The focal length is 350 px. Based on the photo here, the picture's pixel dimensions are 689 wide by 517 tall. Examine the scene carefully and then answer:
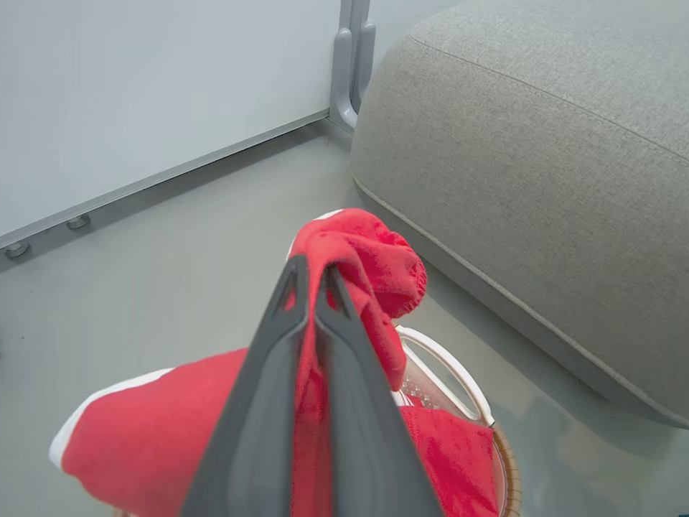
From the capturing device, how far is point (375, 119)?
47.0cm

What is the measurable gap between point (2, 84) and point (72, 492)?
0.477 meters

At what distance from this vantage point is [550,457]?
45.5cm

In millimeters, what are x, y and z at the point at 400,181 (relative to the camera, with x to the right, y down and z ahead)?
(75, -105, 482)

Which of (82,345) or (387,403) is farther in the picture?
(82,345)

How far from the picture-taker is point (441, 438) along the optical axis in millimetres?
303

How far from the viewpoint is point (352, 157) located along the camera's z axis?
0.544m

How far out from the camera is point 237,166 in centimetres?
71.7

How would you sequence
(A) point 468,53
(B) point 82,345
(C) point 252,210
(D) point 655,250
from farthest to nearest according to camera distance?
(C) point 252,210
(B) point 82,345
(A) point 468,53
(D) point 655,250

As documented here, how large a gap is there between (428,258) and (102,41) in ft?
1.727

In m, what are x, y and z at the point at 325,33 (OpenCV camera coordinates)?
(-0.034, -0.418, 0.629)

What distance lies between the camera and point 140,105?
0.472 meters

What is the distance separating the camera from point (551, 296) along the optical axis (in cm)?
41.3

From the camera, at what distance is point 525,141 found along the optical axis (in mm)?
359

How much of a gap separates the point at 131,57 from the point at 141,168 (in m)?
0.174

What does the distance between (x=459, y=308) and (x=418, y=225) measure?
16.0cm

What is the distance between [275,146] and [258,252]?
0.310 metres

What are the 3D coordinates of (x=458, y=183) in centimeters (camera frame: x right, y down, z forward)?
(13.1, -8.8, 42.1)

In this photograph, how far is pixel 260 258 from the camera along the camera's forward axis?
577 mm

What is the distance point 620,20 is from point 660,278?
298 mm

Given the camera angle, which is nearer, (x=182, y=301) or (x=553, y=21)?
(x=553, y=21)

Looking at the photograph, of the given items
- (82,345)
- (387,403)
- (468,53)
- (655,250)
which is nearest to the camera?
(387,403)

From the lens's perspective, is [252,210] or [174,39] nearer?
[174,39]
